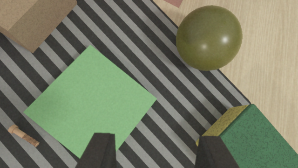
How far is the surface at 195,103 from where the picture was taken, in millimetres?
221 mm
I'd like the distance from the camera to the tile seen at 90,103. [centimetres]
19.4 cm
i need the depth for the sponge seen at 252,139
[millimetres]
180 mm
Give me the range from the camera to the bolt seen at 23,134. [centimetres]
18.0 cm
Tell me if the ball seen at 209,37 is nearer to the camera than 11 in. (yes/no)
Yes
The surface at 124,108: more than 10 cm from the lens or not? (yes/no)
Yes
